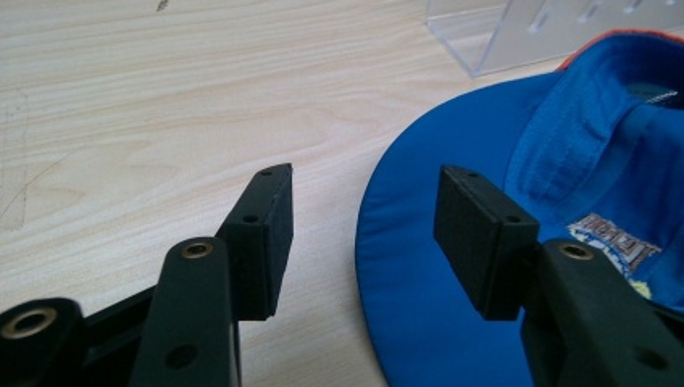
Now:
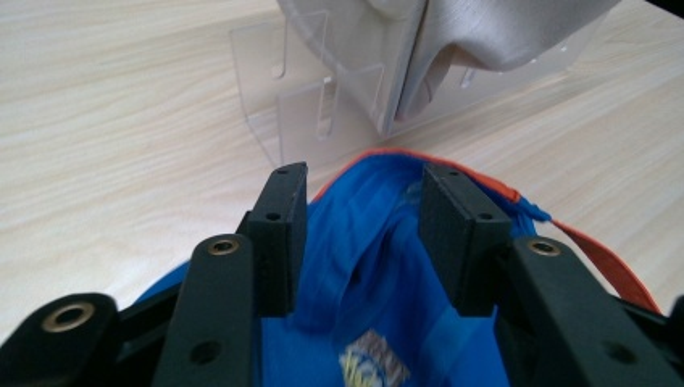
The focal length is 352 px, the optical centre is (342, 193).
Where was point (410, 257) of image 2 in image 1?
[657, 139]
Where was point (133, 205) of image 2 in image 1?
[331, 79]
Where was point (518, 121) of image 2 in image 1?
out of view
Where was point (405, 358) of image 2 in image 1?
[649, 237]
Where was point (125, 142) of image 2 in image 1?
[312, 27]
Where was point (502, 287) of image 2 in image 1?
on the gripper
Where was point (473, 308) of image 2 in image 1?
on the gripper
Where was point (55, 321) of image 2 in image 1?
on the gripper
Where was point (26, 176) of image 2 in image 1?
[229, 44]
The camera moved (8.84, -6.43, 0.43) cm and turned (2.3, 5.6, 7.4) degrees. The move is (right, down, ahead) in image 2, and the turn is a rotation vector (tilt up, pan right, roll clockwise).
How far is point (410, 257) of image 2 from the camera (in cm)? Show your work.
In image 1: (657, 139)
Lens distortion: small
Without the rotation = (657, 139) rotated by (-2.3, -5.6, -7.4) degrees = (590, 122)
Parallax in x = 590 - 410 = 180 px
Pixels from centre = 590 - 342 = 248 px
Depth = (focal length * move right - pixels from centre * move ahead) / parallax = (352 * 8.84 - 248 * 0.43) / 180 = (3111.68 - 106.64) / 180 = 3005.04 / 180 = 16.7 cm
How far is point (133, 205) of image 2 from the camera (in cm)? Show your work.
In image 1: (331, 79)
Lens distortion: small
Without the rotation = (331, 79) rotated by (-2.3, -5.6, -7.4) degrees = (283, 98)
Parallax in x = 283 - 133 = 150 px
Pixels from centre = 283 - 342 = -59 px
Depth = (focal length * move right - pixels from centre * move ahead) / parallax = (352 * 8.84 - (-59) * 0.43) / 150 = (3111.68 - (-25.37)) / 150 = 3137.05 / 150 = 20.9 cm
